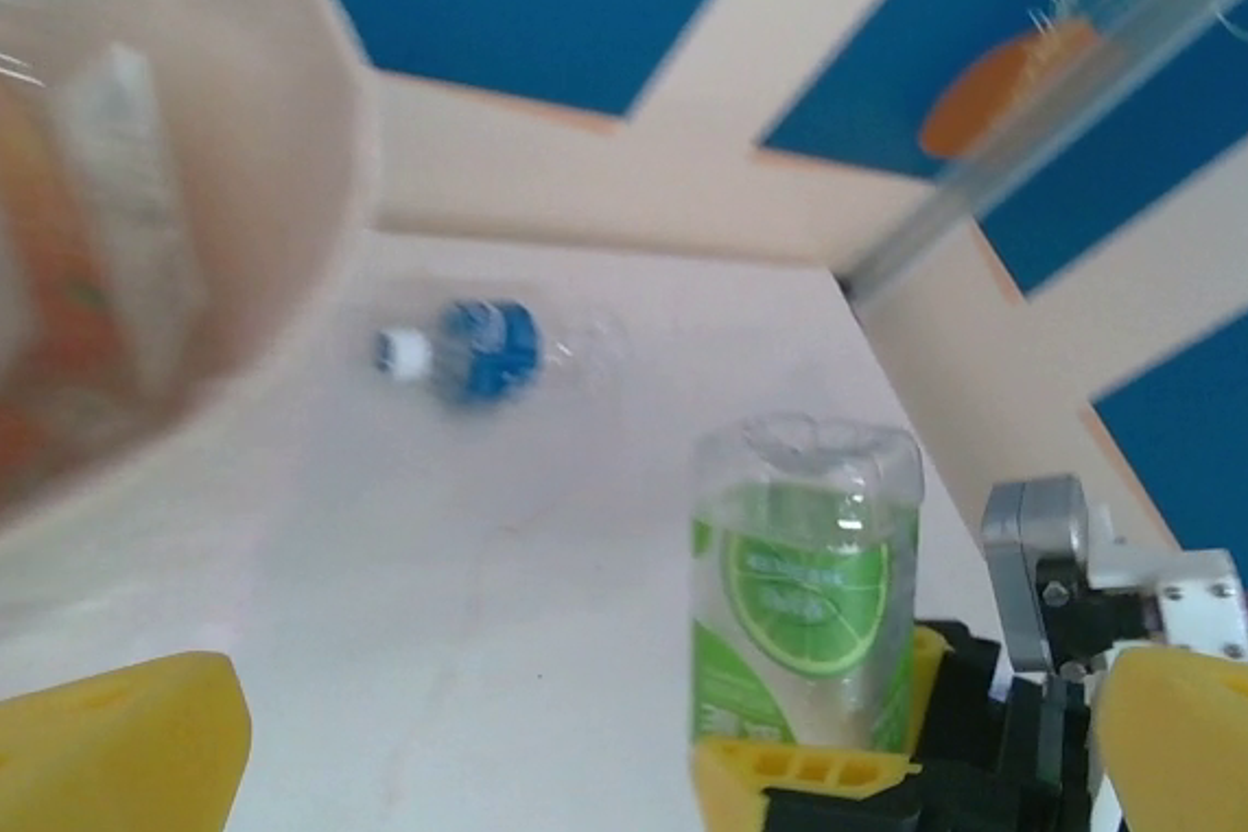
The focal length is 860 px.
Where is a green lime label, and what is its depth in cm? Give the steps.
Position in the image: (809, 586)
Edges: (730, 603), (883, 612)
Apparent size = sqrt((883 - 730)^2 + (612 - 603)^2) = 153 px
Physical size: about 4.2 cm
Depth = focal length * physical size / apparent size = 860 * 4.2 / 153 = 23.6 cm
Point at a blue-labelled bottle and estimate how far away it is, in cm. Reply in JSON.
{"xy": [481, 346], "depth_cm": 50.7}
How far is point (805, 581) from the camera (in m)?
0.227
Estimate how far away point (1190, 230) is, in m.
0.697
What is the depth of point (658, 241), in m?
0.746
